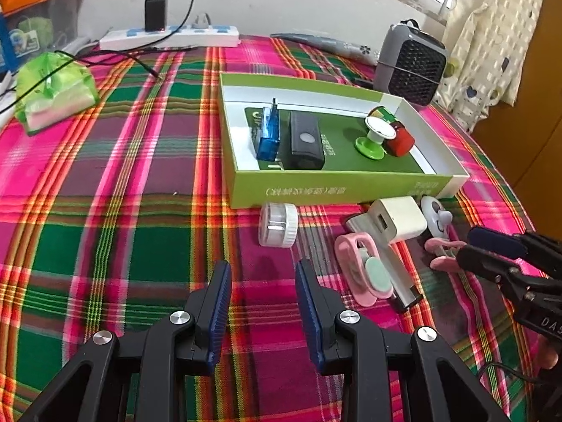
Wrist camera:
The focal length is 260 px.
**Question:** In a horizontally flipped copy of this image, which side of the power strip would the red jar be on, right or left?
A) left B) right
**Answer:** A

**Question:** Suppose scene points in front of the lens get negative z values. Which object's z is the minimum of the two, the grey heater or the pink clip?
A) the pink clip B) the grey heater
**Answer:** B

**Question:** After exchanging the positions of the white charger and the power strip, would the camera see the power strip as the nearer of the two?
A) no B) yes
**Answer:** B

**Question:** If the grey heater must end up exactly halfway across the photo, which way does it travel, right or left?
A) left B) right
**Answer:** A

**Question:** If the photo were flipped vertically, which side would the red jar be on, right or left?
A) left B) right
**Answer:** B

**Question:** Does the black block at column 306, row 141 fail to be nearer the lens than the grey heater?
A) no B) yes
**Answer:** A

